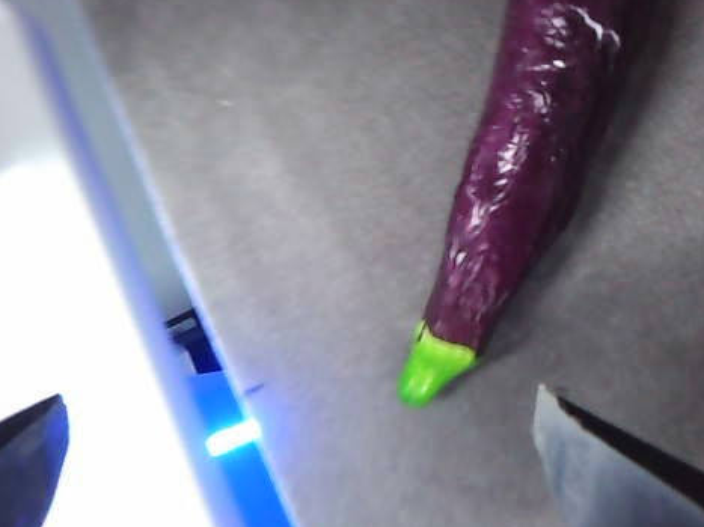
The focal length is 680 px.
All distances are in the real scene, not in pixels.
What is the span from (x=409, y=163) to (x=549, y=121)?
2.10 inches

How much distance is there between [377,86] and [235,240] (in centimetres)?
7.6

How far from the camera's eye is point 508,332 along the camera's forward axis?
0.229 metres

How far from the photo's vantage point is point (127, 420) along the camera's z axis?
0.263 meters

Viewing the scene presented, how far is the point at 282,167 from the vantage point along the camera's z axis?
249 mm

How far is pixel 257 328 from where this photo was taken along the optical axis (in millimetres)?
251

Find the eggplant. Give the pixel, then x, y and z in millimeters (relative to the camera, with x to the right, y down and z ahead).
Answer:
(526, 176), at (51, -25, 202)

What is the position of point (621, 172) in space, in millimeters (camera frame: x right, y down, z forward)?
(85, -29, 222)

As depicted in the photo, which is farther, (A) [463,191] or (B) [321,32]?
(B) [321,32]

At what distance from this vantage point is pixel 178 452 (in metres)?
0.259

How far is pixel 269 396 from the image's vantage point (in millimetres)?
250

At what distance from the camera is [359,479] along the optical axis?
0.788 ft

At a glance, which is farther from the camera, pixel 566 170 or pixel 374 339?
pixel 374 339

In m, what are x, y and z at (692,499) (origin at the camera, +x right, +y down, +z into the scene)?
(0.044, 0.031, 0.090)

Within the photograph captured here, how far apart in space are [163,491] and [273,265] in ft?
0.325

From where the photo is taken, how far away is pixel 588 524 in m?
0.107

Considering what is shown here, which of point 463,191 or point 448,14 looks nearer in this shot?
point 463,191

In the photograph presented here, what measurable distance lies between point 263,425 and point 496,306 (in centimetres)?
9.9
